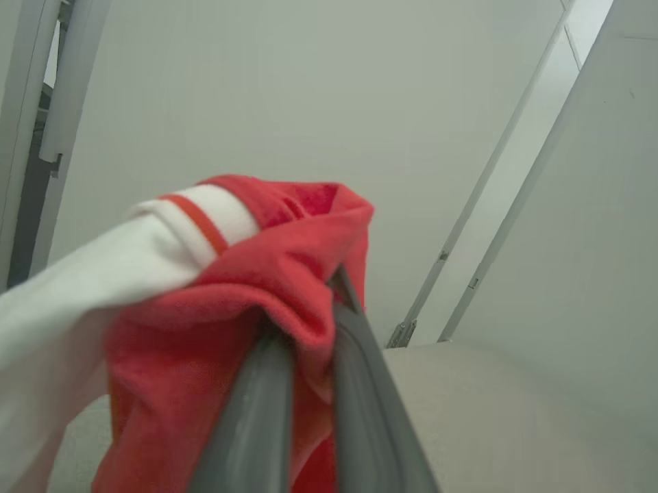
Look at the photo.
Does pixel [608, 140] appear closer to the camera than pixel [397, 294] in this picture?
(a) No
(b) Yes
(b)
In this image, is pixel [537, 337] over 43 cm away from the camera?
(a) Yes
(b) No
(a)
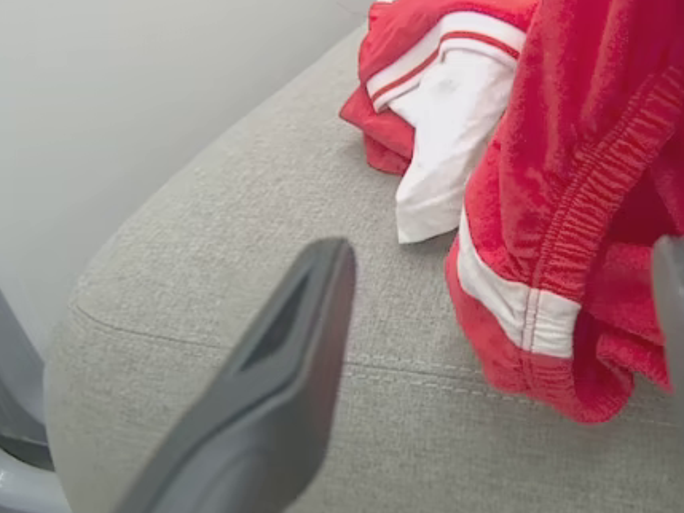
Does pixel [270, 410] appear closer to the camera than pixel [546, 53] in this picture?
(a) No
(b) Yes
(b)
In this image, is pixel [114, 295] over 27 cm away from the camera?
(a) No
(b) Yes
(b)
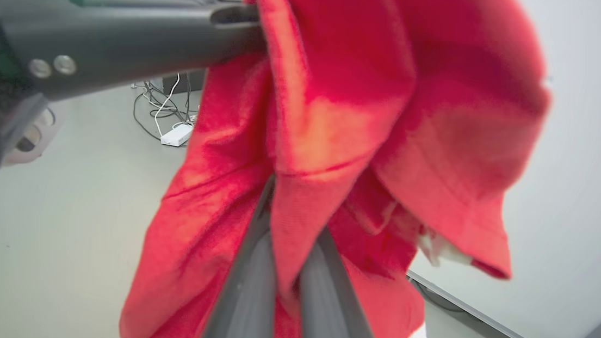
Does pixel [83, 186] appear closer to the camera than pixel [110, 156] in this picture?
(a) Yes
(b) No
(a)
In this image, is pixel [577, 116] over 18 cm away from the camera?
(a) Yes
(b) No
(a)
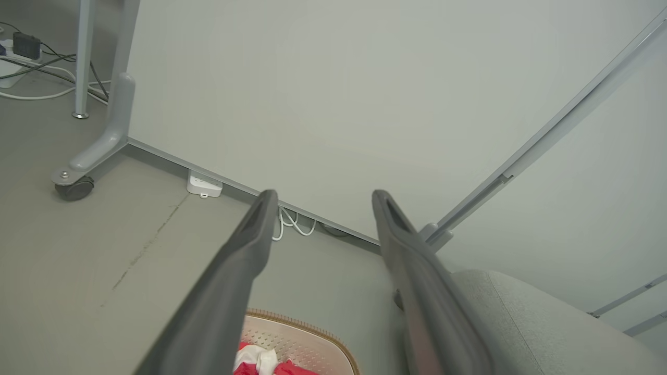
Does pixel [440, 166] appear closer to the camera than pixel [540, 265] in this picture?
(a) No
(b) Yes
(b)
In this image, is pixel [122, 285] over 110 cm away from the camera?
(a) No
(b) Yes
(a)
